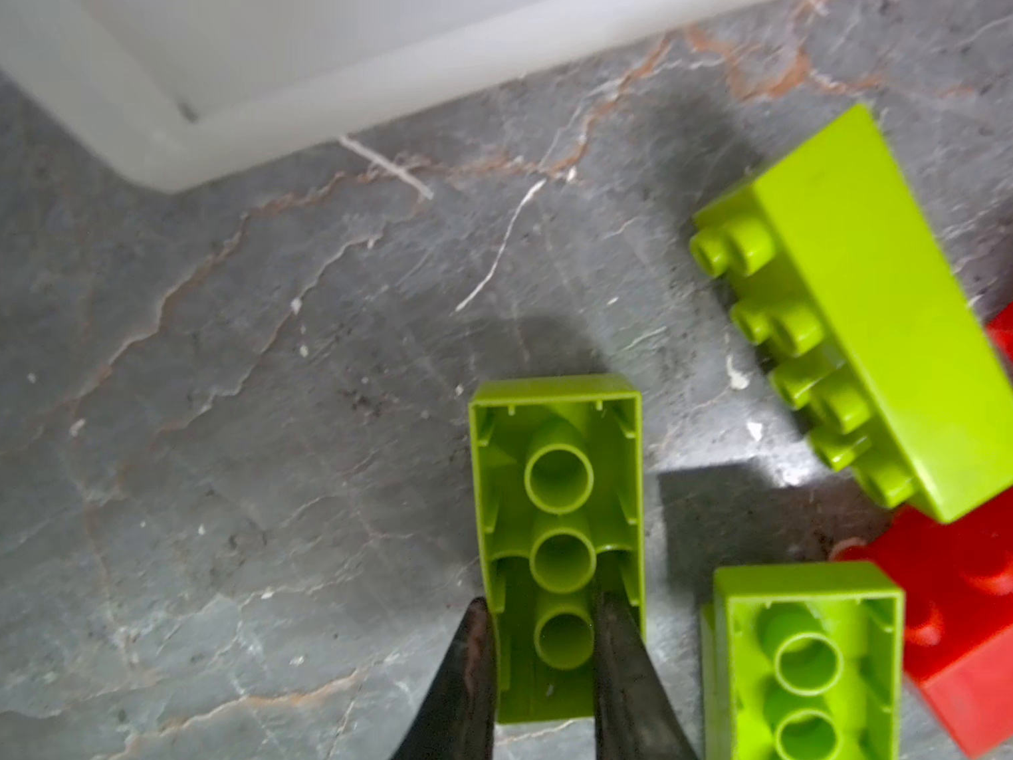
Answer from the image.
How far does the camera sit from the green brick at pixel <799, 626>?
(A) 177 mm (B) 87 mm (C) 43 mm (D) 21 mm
B
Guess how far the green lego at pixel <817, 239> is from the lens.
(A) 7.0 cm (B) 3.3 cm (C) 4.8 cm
A
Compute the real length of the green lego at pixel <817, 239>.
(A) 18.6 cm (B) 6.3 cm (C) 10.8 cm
B
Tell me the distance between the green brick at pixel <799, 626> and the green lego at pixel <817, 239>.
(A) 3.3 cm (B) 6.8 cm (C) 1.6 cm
B
